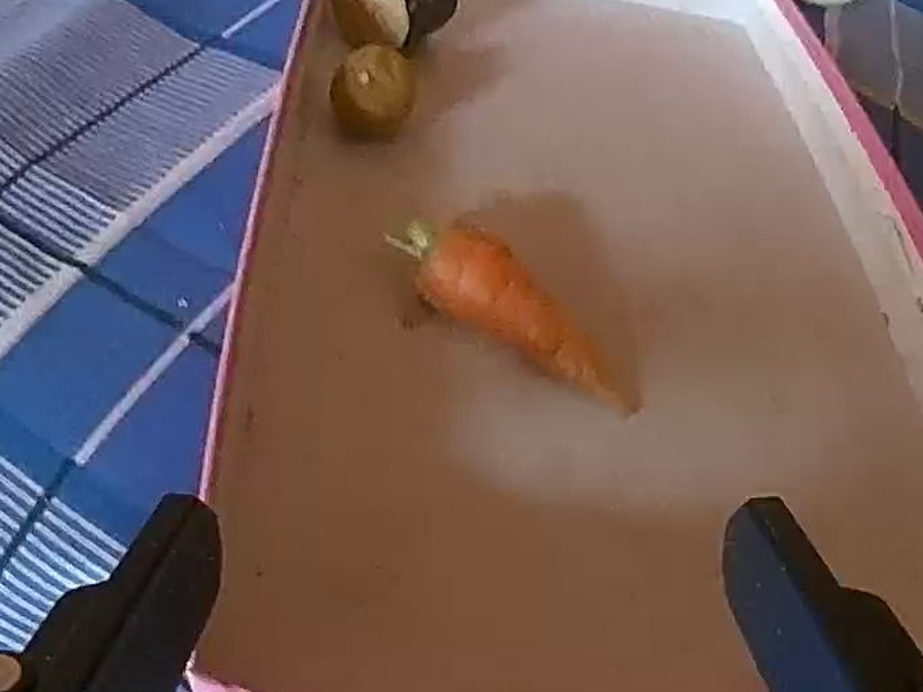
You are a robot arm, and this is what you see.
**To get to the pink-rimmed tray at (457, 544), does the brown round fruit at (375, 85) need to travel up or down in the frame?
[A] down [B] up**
A

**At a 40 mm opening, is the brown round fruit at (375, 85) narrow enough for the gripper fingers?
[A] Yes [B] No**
A

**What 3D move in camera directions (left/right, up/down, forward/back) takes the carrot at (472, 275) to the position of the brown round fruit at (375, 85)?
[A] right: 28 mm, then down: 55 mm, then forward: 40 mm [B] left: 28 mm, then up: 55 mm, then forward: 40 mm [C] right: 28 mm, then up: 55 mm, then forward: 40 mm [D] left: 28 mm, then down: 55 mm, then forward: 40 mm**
B

